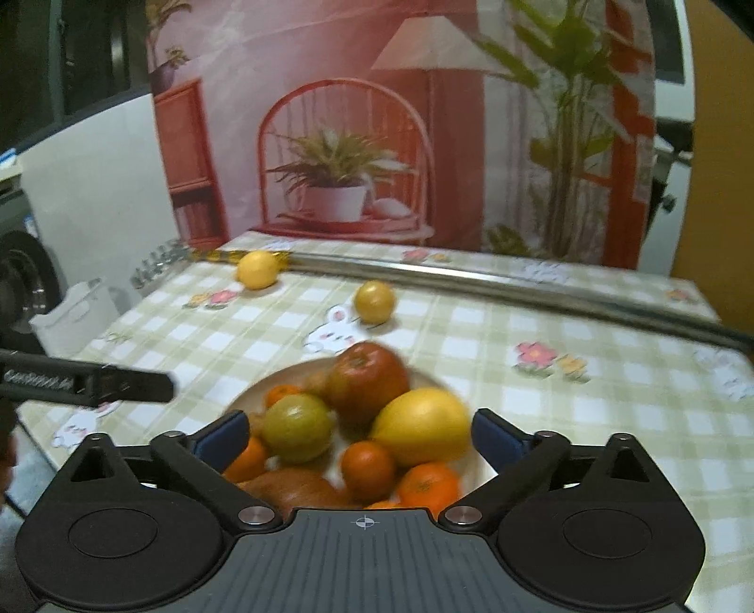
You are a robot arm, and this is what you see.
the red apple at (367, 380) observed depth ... 24.4 centimeters
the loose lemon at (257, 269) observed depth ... 47.4 centimeters
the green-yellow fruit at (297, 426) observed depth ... 22.6 centimeters
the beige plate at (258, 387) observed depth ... 28.8 centimeters
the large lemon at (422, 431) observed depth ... 20.8 centimeters
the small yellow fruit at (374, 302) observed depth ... 37.8 centimeters
